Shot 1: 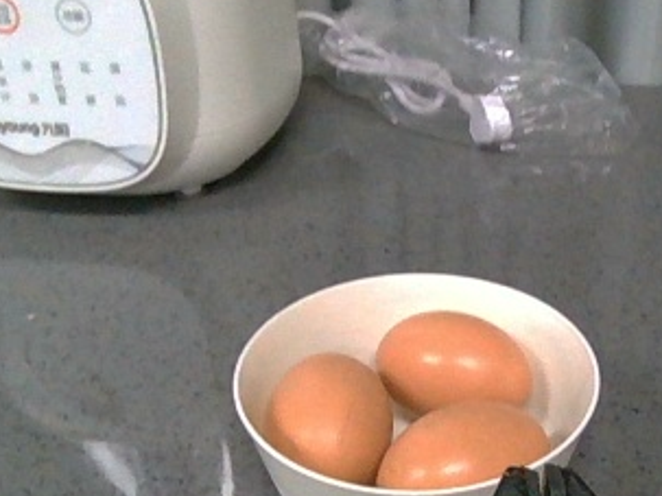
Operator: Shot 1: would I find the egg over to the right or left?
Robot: right
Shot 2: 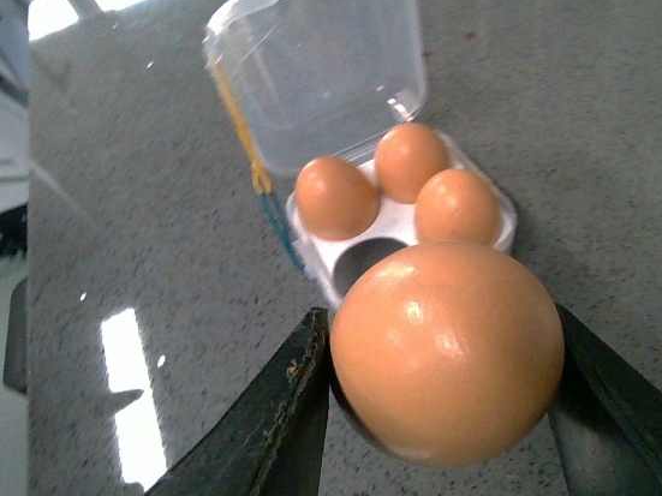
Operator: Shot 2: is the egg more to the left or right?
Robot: right
